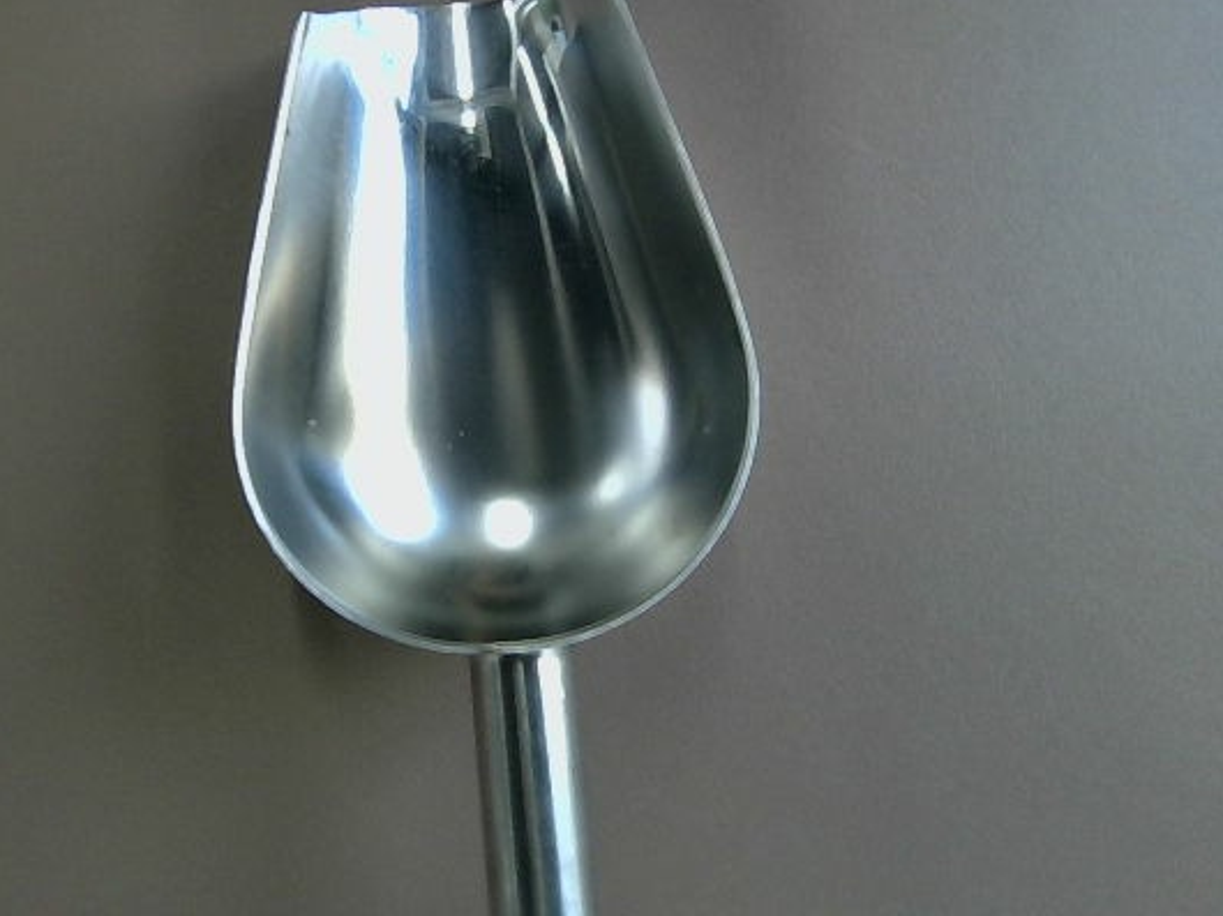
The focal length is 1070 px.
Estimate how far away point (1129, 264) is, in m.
0.239
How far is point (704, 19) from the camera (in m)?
0.250
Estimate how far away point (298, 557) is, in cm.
19.5
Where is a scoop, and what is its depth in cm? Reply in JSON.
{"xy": [478, 218], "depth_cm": 22.9}
